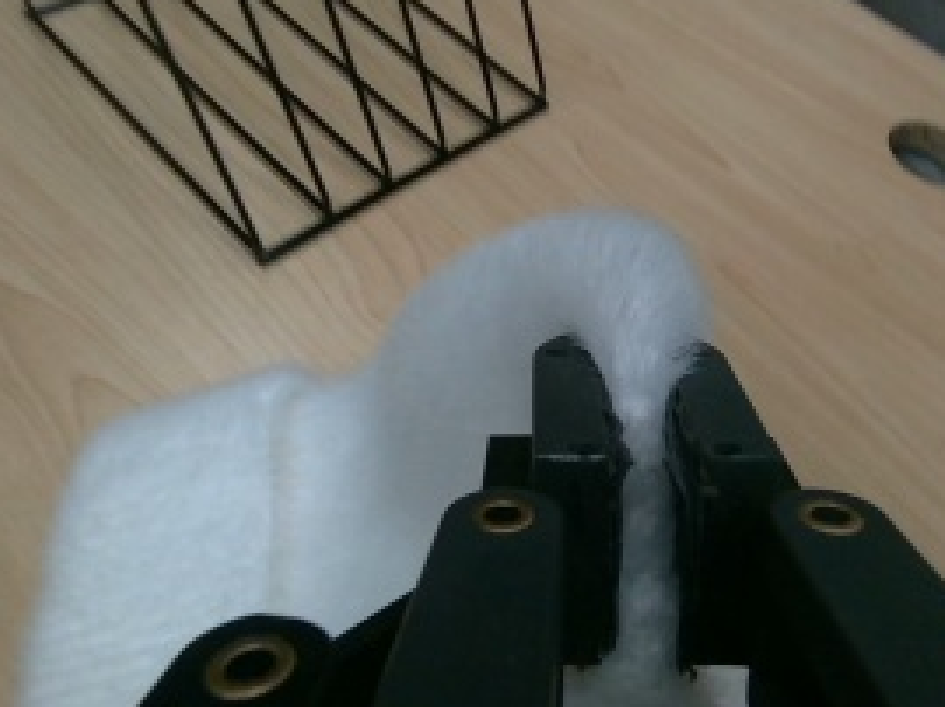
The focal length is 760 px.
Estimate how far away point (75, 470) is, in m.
0.240
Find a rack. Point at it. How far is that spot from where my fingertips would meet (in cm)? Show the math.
Where the fingertips would meet: at (618, 390), depth ≈ 11.2 cm
Rack: at (222, 40), depth ≈ 36.5 cm
Forward = object depth - fingertip depth = 36.5 - 11.2 = 25.3 cm
Right of the fingertips ≈ -17.1 cm
Down from the fingertips ≈ -15.4 cm
Distance = √(forward² + right² + down²) = √(25.3² + (-17.1)² + (-15.4)²) = 34.2 cm
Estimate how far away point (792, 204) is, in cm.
36.2
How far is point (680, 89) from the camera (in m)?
0.397
